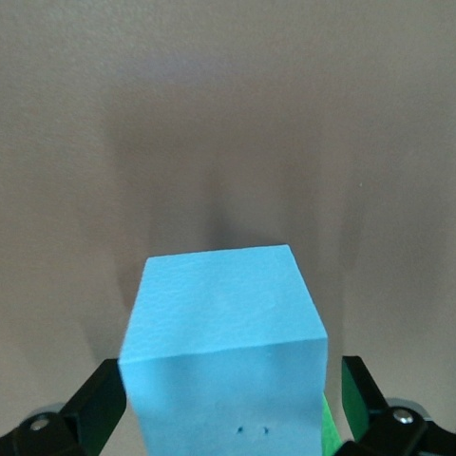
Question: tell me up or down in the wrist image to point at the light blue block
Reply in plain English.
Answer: Up, toward the light blue block.

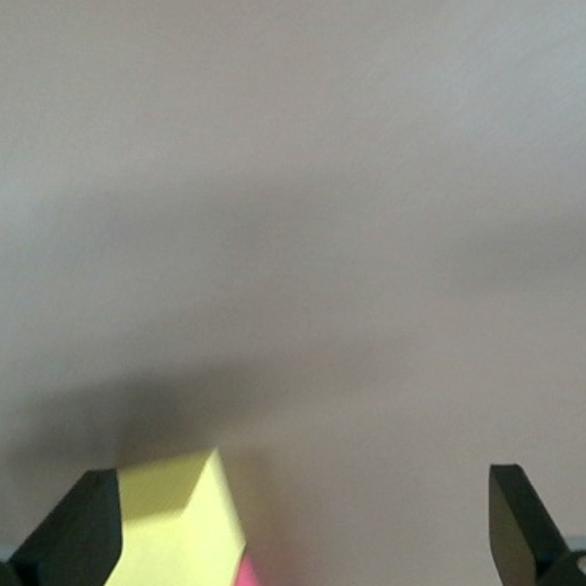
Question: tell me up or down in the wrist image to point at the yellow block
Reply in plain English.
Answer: Down, toward the yellow block.

